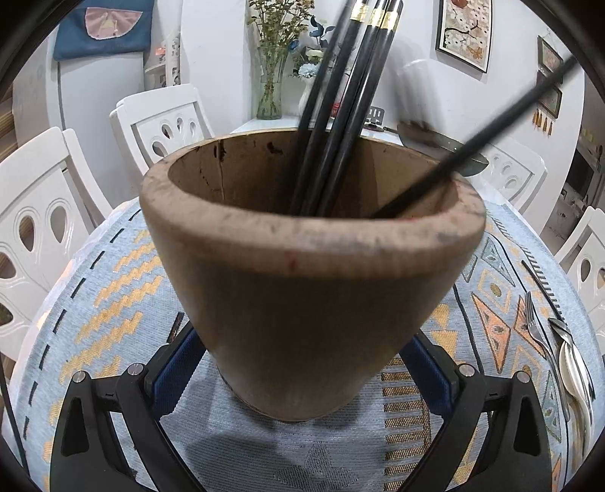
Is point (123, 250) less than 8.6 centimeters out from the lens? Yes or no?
no
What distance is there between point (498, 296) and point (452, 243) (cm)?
It comes to 22.9 centimeters.
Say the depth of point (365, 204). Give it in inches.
I'd estimate 3.9 inches.
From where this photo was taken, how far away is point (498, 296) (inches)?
Maybe 6.8 inches.
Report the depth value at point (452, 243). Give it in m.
Depth: 0.035 meters.
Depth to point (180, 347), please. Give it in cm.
About 7.7 centimeters.
